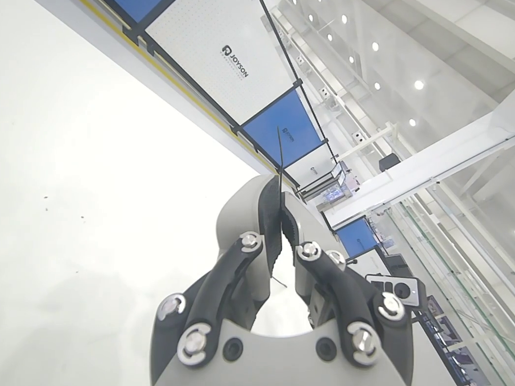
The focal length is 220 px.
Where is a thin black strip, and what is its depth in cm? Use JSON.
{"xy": [297, 83], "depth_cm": 235.3}
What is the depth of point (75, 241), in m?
0.18
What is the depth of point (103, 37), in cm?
140.3
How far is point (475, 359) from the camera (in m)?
3.90
